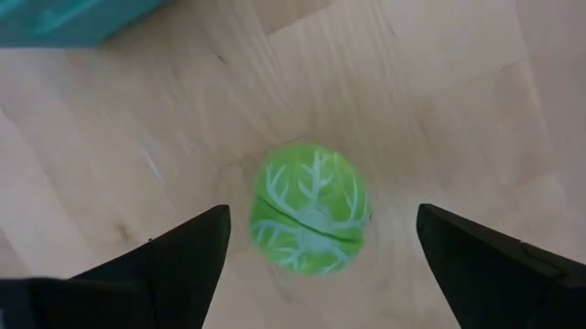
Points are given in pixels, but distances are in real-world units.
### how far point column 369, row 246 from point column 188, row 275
The distance of point column 369, row 246 from point column 188, row 275 is about 94 millimeters.

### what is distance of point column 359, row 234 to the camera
The estimated depth of point column 359, row 234 from the camera is 112 millimeters.

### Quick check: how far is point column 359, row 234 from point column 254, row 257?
The Euclidean distance from point column 359, row 234 to point column 254, row 257 measures 65 millimeters.

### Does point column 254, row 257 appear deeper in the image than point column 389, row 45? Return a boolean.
true

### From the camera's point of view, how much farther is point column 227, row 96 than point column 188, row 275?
With point column 188, row 275 set to zero depth, point column 227, row 96 sits at 62 millimeters.

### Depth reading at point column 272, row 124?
The picture puts point column 272, row 124 at a depth of 137 millimeters.

